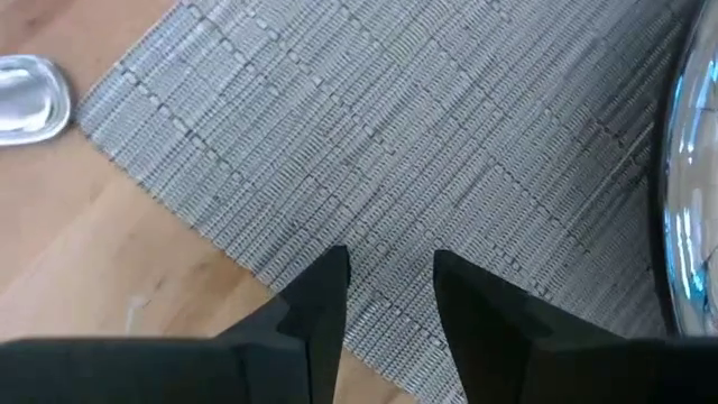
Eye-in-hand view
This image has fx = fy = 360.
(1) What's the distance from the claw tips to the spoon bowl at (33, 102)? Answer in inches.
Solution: Approximately 4 in.
